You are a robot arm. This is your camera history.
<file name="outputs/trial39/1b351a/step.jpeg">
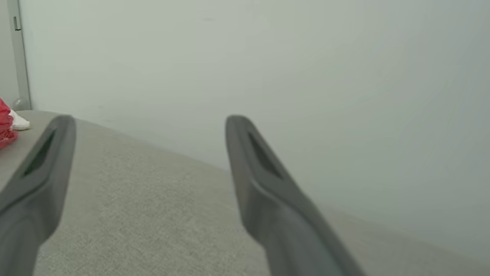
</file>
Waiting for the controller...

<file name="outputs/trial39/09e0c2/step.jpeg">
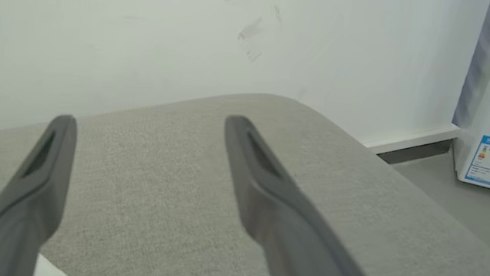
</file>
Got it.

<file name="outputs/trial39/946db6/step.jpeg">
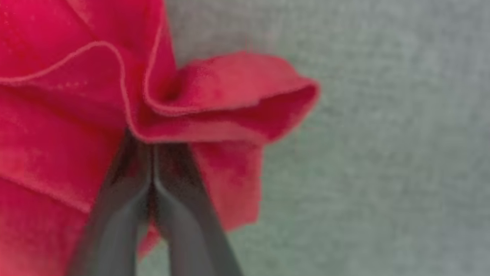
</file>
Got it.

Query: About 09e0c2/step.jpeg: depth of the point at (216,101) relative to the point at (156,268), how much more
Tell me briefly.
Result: The point at (216,101) is farther by 9.6 in.
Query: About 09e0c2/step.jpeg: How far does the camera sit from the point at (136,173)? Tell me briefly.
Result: Roughly 13.3 in.
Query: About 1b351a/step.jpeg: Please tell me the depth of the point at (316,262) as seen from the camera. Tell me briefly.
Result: 2.9 in or so.
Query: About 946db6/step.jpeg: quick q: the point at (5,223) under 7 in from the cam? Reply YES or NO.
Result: YES
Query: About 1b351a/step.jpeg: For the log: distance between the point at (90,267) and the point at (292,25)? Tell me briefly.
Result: I'd say 17.3 in.
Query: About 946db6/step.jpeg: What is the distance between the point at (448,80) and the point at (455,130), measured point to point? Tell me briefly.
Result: My estimate is 0.6 in.
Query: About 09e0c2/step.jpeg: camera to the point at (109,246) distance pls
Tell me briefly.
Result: Maybe 10.4 in.
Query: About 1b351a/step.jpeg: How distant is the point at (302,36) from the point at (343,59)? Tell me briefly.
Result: Somewhere around 2.6 in.
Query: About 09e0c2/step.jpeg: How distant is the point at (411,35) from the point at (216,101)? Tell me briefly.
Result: 19.7 in or so.
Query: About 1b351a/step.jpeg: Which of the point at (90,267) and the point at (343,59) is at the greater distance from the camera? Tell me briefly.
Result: It's the point at (343,59).
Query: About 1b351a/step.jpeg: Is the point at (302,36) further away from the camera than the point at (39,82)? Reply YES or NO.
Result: NO
